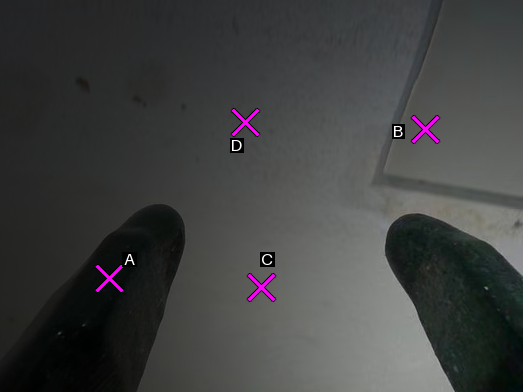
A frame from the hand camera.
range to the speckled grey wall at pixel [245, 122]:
0.201 m
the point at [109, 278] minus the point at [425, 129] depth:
-0.127 m
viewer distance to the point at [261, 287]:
0.253 m
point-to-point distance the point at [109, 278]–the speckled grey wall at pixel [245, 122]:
0.152 m
